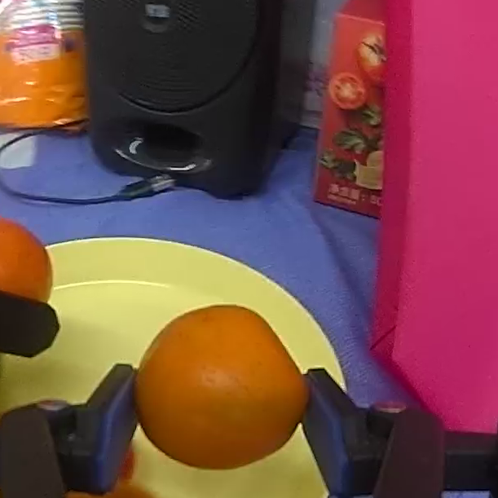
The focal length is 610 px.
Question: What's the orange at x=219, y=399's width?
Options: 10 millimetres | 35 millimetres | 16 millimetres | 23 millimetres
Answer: 35 millimetres

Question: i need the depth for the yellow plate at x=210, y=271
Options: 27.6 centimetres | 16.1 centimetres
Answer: 27.6 centimetres

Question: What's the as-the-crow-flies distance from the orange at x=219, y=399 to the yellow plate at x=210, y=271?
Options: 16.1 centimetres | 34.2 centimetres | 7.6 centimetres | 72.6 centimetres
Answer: 16.1 centimetres

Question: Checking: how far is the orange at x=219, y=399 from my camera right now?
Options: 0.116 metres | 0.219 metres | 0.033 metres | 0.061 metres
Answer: 0.116 metres

